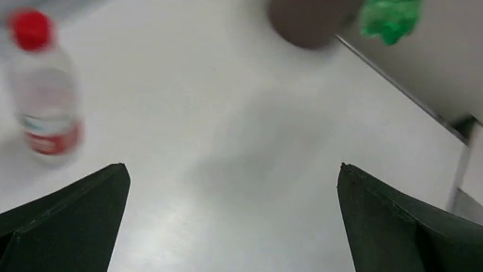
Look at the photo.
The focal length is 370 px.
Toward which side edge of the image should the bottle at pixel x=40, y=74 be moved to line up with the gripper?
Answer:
right
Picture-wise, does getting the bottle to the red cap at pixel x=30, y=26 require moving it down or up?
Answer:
up
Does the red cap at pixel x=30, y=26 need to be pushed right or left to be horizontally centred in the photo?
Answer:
right
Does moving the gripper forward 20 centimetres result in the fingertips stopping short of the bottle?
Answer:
no
